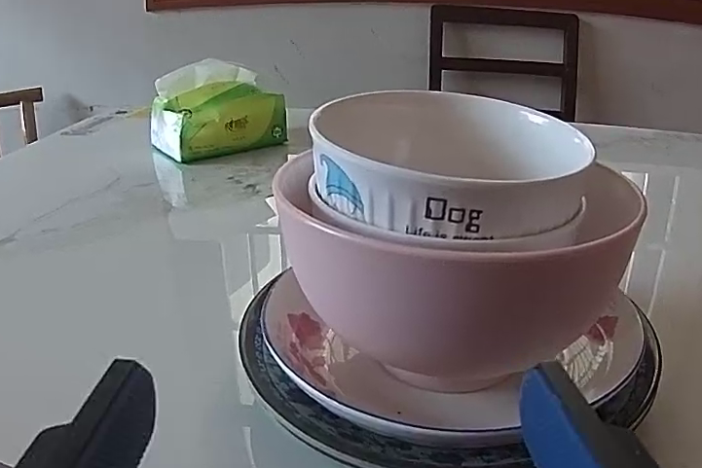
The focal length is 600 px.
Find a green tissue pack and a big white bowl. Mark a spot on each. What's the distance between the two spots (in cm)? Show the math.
Green tissue pack: pixel (212, 107), depth ≈ 63.5 cm
Big white bowl: pixel (461, 182), depth ≈ 18.2 cm
Difference across the image ≈ 19.7 cm
Depth difference = 63.5 - 18.2 = 45.3 cm
Distance = √(difference across the image² + depth difference²) = √(19.7² + 45.3²) = 49.4 cm
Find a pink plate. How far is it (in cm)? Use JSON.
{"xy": [315, 357], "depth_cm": 26.3}
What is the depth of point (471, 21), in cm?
129.5
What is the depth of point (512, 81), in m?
1.337
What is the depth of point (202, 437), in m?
0.242
